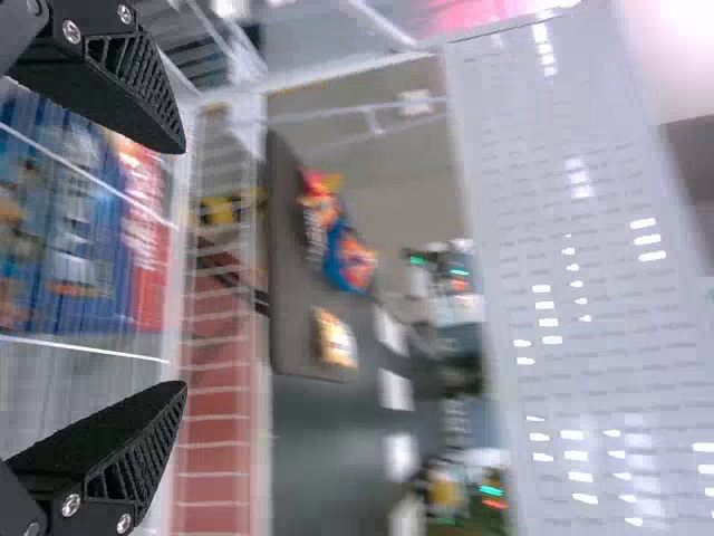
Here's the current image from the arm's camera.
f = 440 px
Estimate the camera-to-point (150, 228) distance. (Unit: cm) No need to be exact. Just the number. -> 51
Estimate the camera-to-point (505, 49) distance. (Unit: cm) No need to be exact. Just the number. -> 48
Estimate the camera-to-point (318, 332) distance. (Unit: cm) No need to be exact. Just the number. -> 149
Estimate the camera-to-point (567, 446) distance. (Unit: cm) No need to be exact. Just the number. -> 35
